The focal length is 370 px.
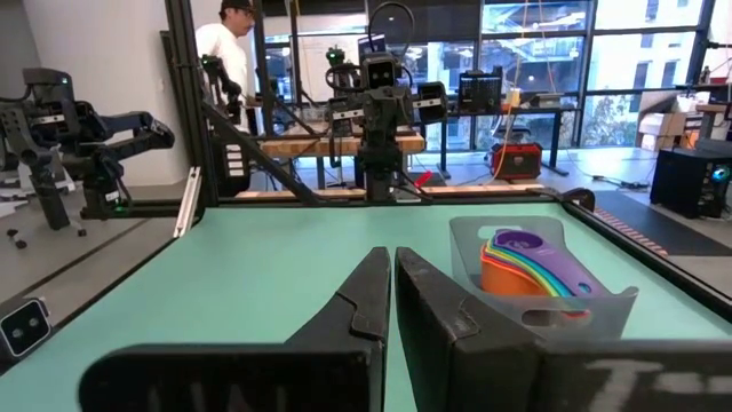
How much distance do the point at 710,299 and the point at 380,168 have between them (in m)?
0.520

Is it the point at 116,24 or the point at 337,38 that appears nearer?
the point at 116,24

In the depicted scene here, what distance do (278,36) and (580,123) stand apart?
3.397 metres

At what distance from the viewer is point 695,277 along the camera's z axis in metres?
0.432

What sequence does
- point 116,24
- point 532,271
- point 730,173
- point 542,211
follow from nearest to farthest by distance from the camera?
point 532,271 → point 542,211 → point 730,173 → point 116,24

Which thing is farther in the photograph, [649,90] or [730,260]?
[649,90]

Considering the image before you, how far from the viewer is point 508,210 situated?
2.367ft

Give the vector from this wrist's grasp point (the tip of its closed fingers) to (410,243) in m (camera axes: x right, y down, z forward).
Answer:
(0.064, 0.045, 0.492)

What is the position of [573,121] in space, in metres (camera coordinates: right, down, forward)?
(2.355, -0.916, 4.146)

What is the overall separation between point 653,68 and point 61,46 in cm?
585.0

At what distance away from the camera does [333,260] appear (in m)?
0.556

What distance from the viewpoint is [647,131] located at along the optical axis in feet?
13.479

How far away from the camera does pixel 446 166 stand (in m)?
3.909

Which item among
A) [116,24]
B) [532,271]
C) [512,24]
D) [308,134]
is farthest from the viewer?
[512,24]

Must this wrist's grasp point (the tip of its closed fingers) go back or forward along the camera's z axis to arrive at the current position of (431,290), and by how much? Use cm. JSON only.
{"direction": "back", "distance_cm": 3.2}

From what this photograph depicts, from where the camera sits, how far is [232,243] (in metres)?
0.634

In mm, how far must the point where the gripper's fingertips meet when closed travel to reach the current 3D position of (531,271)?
313

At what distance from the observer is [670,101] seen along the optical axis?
13.194ft

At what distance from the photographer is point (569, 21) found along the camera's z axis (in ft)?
12.576

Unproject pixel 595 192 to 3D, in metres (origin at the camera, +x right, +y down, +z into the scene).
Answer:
(2.096, -0.098, 3.343)

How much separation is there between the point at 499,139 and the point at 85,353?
13.212 feet

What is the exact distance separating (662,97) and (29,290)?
5796mm

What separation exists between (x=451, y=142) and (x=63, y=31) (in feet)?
12.475

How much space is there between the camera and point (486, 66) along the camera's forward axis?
397.2cm

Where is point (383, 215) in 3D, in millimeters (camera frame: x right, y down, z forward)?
(39, 23, 722)

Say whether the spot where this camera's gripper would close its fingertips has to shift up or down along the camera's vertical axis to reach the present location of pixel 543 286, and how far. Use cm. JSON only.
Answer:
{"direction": "down", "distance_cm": 6.3}

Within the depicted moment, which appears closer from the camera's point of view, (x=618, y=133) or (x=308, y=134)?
(x=308, y=134)
